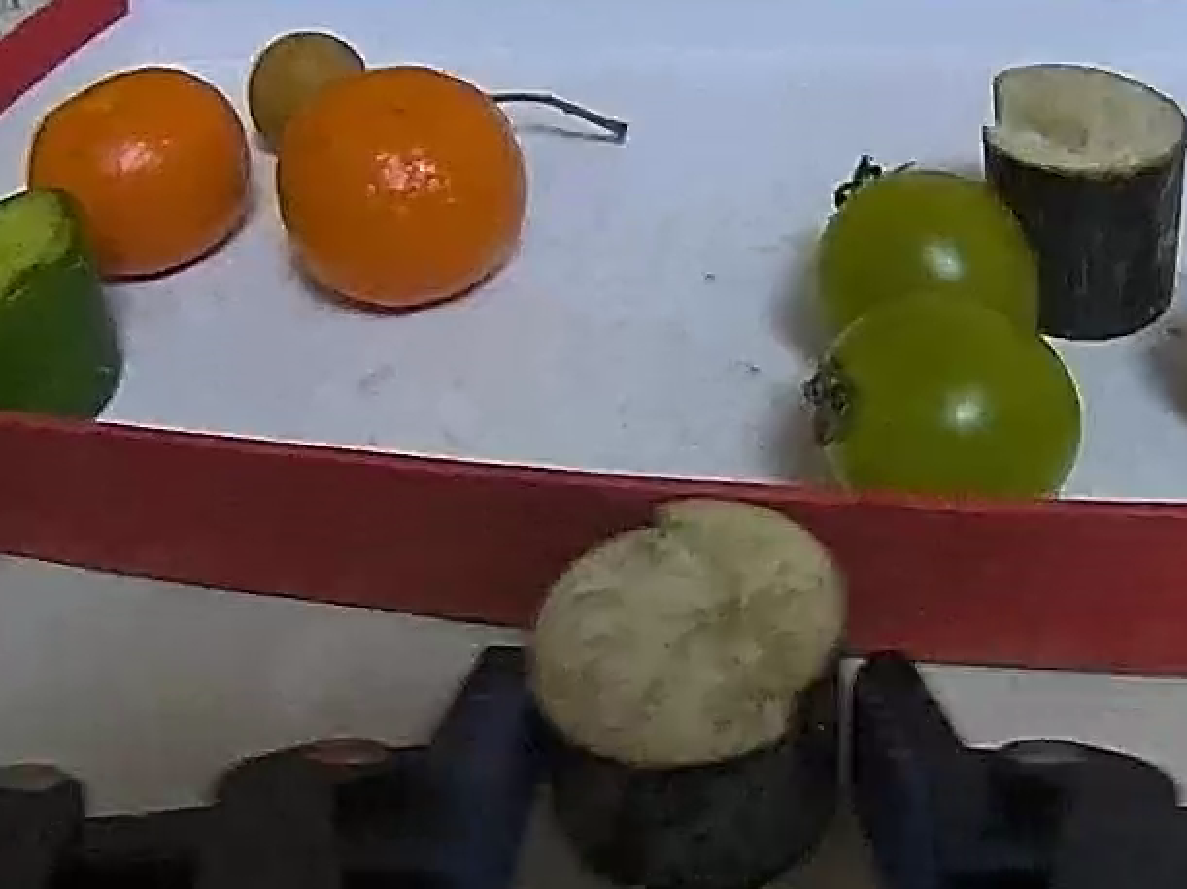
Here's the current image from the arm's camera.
[request] To guard the orange seen at (399, 171) against a sideways collision with the green tomato seen at (939, 398), on which side of the orange seen at (399, 171) should a bumper go, right or left?
[reply] Right
[request] If you edit the photo so the orange seen at (399, 171) and the green tomato seen at (939, 398) trade places, would the orange seen at (399, 171) then be on the left or right of the green tomato seen at (939, 398)?
[reply] Right
